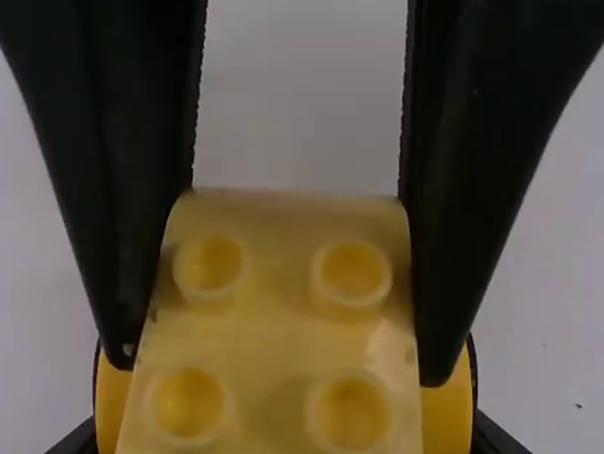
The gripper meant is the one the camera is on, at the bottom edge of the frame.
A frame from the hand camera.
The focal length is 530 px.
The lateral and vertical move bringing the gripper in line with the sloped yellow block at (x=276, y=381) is 1 mm to the left and 32 mm up.
